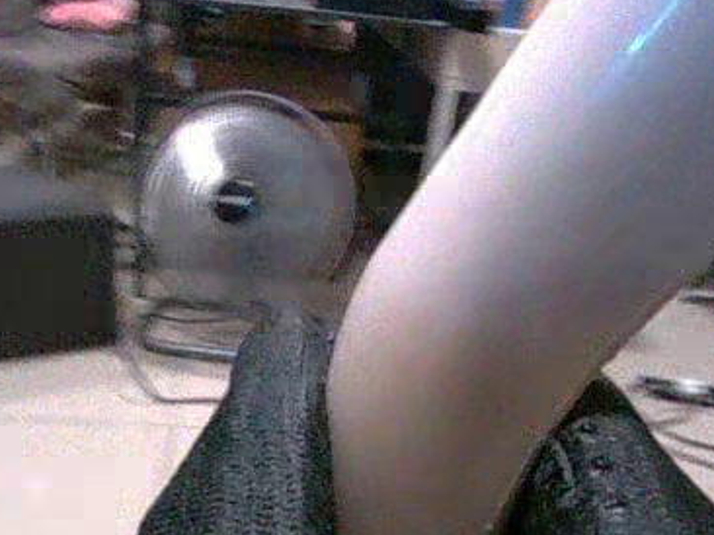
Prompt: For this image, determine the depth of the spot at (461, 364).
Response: about 6.3 cm

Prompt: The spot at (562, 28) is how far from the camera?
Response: about 6.3 cm

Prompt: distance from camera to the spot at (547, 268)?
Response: about 6.1 cm

